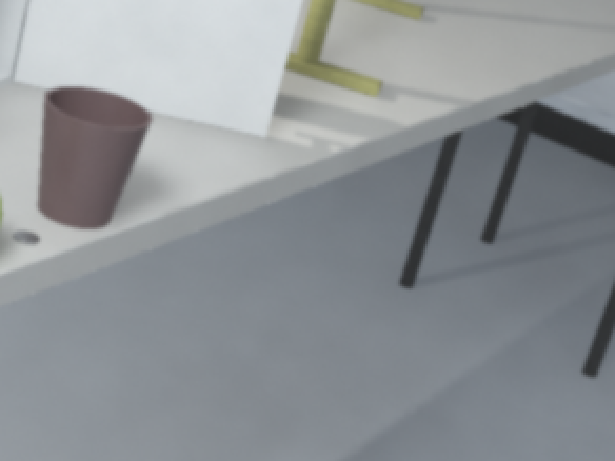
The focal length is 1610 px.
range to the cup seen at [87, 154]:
3.7 ft
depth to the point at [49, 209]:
3.8 ft
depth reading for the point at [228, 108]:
4.6 ft
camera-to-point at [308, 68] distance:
5.4 ft
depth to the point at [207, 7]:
4.5 ft
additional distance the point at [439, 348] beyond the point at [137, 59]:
4.7 ft
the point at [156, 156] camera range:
4.3 ft
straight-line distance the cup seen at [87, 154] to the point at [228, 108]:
1.0 ft
